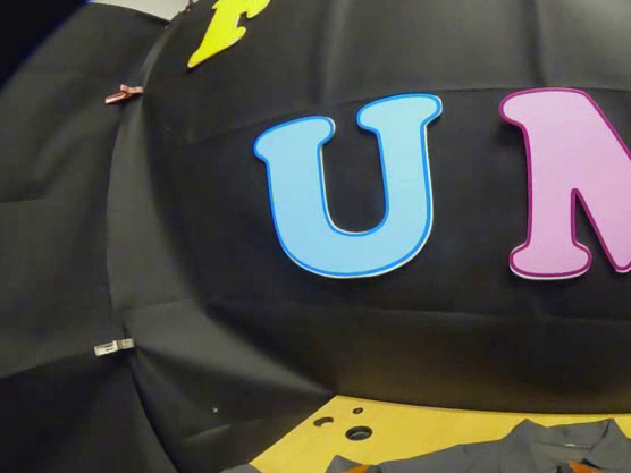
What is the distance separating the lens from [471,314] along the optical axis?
1.626 ft

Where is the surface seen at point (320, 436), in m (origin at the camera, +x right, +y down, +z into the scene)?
(-0.021, 0.399, 0.575)

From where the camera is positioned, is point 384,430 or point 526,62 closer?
point 526,62

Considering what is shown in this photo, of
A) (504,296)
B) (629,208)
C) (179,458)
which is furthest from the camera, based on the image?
(179,458)

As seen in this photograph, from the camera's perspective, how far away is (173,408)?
736mm

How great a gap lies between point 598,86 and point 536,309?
38.8 cm

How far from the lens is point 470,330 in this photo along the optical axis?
50.3 cm

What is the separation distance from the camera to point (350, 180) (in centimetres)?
57.2

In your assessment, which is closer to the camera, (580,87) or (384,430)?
(580,87)

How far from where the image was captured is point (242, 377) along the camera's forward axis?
0.769 meters

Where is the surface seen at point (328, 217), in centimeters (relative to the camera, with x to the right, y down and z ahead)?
(2.0, -3.5, 59.7)

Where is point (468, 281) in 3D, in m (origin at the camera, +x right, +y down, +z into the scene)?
(0.221, 0.073, 0.491)

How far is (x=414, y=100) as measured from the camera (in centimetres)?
49.9

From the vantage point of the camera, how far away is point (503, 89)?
1.396 ft

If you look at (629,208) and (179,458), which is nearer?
(629,208)

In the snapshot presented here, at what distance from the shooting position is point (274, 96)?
63.6 centimetres

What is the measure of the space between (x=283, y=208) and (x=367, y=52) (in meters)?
0.325

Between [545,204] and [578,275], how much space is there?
12.2 cm

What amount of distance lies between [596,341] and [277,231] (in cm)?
56.7

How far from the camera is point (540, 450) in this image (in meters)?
0.355

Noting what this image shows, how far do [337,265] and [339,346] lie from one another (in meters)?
0.181

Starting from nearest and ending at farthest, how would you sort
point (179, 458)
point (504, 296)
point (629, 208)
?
point (629, 208), point (504, 296), point (179, 458)

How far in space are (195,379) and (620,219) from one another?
0.893 meters
